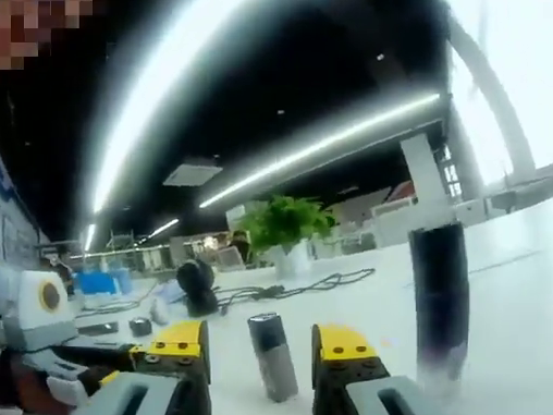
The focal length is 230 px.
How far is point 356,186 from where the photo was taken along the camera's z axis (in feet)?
17.21

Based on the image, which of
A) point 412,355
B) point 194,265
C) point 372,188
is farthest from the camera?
point 372,188

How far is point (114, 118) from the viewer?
2184 mm

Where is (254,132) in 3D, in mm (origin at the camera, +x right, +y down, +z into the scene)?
(-338, -1161, 3434)

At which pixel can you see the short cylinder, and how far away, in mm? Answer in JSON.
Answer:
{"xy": [272, 355], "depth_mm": 154}

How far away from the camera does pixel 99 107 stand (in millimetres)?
1914

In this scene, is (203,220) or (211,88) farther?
(203,220)

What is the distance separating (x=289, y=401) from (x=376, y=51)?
10.353 feet

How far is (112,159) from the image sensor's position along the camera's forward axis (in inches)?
111.89

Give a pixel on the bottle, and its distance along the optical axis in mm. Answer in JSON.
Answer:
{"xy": [441, 300], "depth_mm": 97}

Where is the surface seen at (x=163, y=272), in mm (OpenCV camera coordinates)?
(-2622, 1512, 4790)

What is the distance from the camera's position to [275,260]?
2.957 ft

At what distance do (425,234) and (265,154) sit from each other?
4.15 metres

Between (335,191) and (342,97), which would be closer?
(342,97)

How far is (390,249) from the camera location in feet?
3.05

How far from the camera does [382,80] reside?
2.69 m

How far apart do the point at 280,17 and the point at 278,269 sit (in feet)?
7.15

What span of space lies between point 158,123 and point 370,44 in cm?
283.9

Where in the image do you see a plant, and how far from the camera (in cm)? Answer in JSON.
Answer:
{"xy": [285, 223], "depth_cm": 83.1}

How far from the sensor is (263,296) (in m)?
0.59
